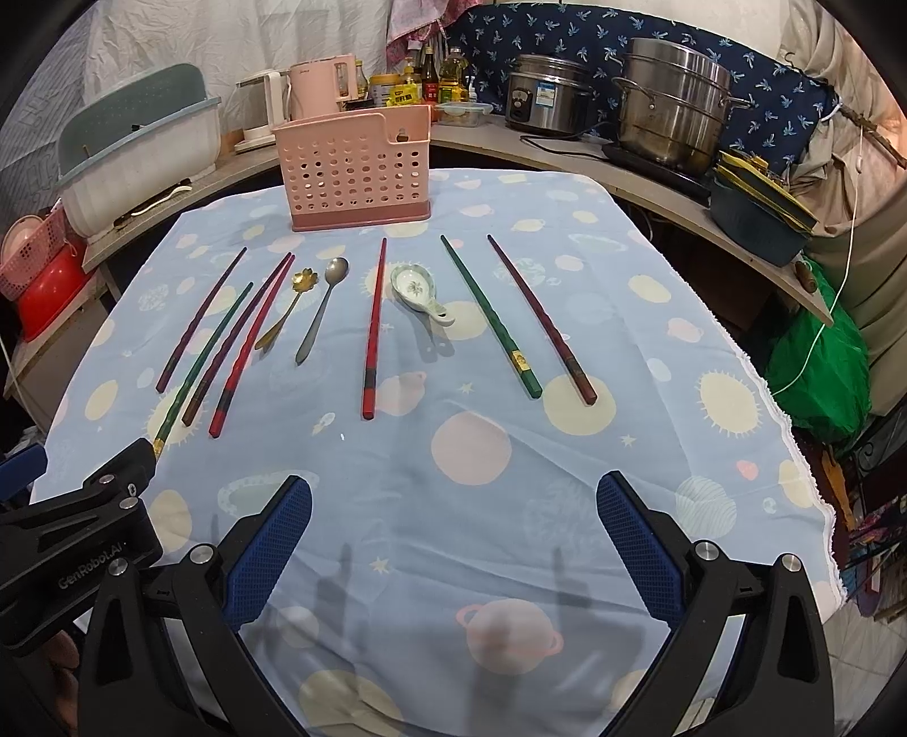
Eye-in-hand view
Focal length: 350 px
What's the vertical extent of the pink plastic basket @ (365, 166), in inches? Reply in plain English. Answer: It stands 5.7 inches high.
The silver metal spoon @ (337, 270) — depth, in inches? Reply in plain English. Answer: It's about 12.9 inches away.
